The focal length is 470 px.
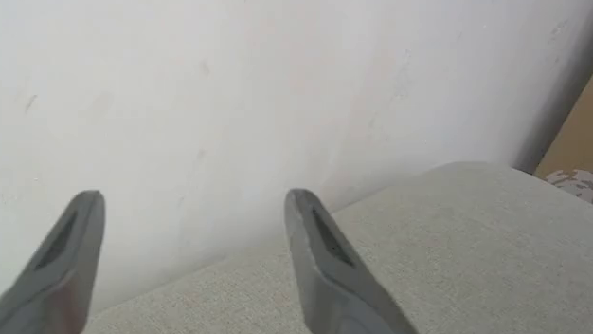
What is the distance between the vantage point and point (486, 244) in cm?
47.2

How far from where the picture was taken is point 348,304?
78 mm

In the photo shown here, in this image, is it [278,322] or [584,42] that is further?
[584,42]

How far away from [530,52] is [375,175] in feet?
1.22

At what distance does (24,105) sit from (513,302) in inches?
15.44

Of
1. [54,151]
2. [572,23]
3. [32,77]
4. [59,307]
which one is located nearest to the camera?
[59,307]

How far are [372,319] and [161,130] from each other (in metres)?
0.33

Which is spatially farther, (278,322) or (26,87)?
(278,322)

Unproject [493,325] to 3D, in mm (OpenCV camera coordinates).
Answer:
(140, 115, 376)

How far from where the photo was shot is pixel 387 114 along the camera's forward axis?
628mm

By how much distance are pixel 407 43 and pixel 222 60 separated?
0.889ft

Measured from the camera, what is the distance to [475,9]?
0.63 m

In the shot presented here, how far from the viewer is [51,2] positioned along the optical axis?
25.5 centimetres

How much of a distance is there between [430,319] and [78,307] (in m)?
0.33

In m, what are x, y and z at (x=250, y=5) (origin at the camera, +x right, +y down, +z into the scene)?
(-0.037, -0.129, 0.367)

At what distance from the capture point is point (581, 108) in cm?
101.8

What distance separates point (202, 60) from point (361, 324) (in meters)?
0.32

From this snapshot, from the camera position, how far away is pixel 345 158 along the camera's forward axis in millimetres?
612

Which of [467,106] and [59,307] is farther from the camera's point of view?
[467,106]

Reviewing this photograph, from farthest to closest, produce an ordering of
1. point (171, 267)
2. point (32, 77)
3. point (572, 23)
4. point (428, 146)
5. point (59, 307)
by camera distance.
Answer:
point (572, 23) > point (428, 146) > point (171, 267) > point (32, 77) > point (59, 307)

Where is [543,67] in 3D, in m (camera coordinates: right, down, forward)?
(0.445, -0.183, 0.931)

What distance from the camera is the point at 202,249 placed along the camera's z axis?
1.646 ft

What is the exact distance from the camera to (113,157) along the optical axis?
0.35 m
